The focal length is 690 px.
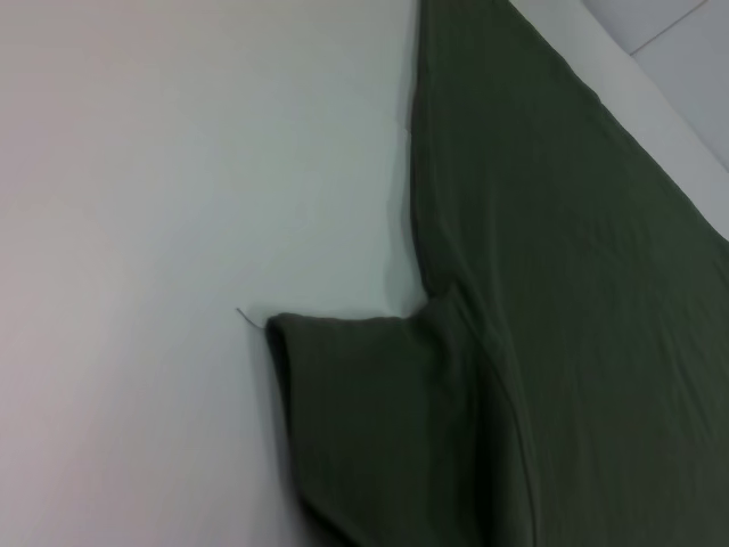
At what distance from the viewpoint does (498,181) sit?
0.40 meters

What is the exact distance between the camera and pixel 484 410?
27.3cm

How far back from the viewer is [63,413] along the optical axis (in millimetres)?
158

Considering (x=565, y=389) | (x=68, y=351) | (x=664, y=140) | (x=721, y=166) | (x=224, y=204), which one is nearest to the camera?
(x=68, y=351)

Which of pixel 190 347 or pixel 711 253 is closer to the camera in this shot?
pixel 190 347

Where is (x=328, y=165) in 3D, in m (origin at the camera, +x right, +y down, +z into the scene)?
(-0.012, -0.046, 0.286)

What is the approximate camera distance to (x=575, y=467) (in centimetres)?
30.2

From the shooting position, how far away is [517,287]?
351 millimetres

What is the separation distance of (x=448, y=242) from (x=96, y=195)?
16.9cm

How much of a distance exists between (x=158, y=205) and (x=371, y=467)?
10.4 centimetres

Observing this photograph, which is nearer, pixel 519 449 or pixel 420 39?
pixel 519 449

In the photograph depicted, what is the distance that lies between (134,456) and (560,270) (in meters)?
0.30

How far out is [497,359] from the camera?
0.954 ft

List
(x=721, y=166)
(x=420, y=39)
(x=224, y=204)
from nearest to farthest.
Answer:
(x=224, y=204) < (x=420, y=39) < (x=721, y=166)

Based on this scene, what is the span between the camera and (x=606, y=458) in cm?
32.7

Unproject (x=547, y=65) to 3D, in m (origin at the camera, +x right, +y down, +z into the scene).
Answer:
(0.161, -0.180, 0.592)

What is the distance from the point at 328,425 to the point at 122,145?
0.346 ft

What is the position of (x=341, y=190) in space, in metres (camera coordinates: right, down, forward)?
(-0.006, -0.036, 0.284)

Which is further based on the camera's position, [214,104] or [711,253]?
[711,253]

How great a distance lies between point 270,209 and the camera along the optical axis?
246 millimetres

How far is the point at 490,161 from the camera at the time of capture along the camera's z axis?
40.6cm

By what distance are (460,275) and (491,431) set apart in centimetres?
7.2

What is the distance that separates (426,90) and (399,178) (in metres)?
0.09
